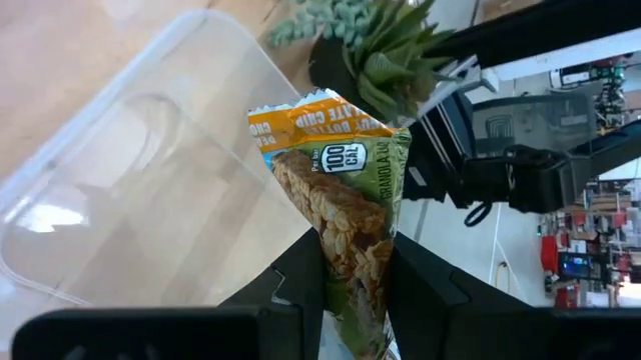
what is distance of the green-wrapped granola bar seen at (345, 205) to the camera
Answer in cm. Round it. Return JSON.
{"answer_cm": 8}

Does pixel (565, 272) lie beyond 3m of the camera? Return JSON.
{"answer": true}

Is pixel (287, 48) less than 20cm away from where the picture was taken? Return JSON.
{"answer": false}

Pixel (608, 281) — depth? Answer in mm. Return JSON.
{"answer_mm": 4530}

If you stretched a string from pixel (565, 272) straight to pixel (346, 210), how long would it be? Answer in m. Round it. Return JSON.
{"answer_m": 6.23}

